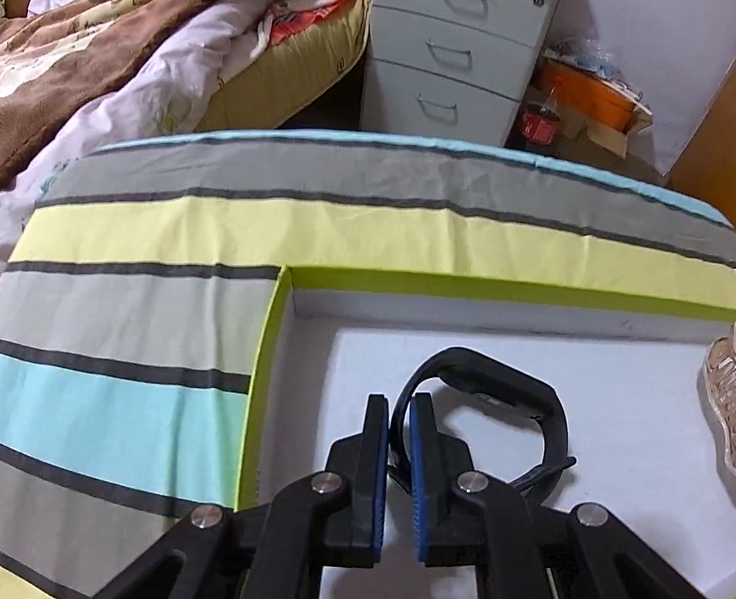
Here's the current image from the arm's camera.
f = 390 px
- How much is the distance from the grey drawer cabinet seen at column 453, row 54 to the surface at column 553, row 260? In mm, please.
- Roughly 750 mm
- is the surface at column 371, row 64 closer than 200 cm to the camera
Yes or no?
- Yes
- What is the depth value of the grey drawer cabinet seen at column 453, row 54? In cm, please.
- Roughly 72.2 cm
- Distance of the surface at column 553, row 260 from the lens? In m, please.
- Roughly 0.192 m
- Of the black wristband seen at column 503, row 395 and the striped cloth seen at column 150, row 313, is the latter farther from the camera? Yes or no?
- Yes
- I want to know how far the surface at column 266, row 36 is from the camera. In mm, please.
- Roughly 570 mm
